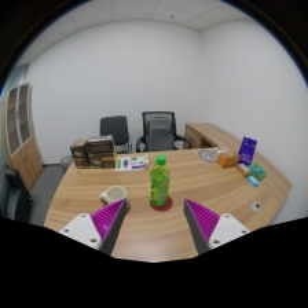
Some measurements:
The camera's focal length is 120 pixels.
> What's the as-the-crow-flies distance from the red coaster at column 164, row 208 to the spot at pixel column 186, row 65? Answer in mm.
roughly 1966 millimetres
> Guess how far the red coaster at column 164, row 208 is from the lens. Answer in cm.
roughly 41 centimetres
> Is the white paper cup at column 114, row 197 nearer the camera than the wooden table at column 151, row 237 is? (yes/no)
no
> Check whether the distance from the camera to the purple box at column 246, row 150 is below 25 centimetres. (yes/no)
no
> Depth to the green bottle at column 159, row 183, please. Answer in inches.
roughly 14 inches
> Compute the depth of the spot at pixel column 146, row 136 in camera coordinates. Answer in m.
roughly 1.41 metres
